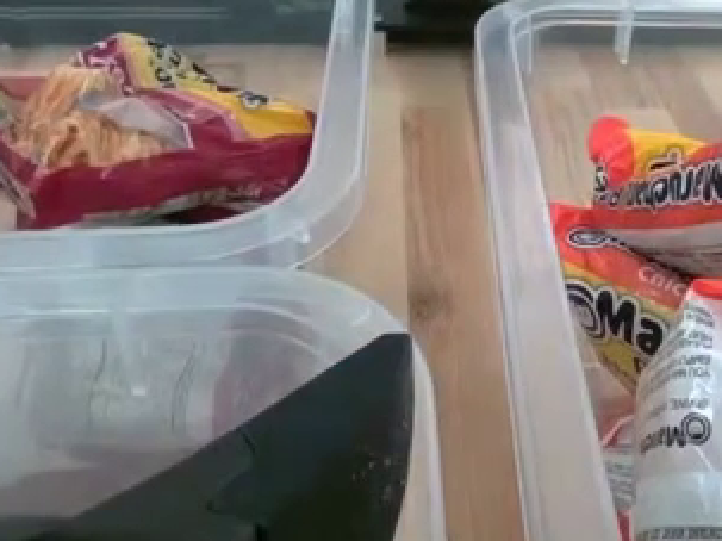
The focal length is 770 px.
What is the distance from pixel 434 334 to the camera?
338 millimetres

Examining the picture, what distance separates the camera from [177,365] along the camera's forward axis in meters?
0.161

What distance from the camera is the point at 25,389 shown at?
0.169m

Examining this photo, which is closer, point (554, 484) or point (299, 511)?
point (299, 511)

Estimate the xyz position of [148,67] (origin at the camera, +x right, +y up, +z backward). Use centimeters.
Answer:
(-7.3, 7.2, -28.5)

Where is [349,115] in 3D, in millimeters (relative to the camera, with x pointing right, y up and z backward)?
(-2, 38, -189)

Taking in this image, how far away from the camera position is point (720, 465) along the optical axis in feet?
0.387

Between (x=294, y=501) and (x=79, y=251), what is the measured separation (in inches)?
4.54

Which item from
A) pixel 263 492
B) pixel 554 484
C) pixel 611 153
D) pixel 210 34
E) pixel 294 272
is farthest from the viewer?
pixel 210 34

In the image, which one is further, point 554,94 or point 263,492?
point 554,94

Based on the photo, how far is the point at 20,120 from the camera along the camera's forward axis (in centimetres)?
27.9

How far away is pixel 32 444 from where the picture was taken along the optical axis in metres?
0.176

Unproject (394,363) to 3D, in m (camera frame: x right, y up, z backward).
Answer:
(0.005, -0.011, -0.094)

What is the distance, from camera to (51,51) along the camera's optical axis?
403mm

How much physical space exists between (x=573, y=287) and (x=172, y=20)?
282 millimetres

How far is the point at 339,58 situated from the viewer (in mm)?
213

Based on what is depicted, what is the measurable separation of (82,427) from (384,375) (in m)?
0.103

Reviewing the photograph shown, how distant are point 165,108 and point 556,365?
19.3 centimetres

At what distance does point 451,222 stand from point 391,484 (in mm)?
316

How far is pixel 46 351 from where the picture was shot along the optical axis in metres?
0.164

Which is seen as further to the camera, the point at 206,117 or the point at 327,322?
the point at 206,117

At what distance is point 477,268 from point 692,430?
24.9 centimetres

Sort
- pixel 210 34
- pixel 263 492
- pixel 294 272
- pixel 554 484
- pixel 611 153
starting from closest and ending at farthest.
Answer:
pixel 263 492 < pixel 554 484 < pixel 294 272 < pixel 611 153 < pixel 210 34
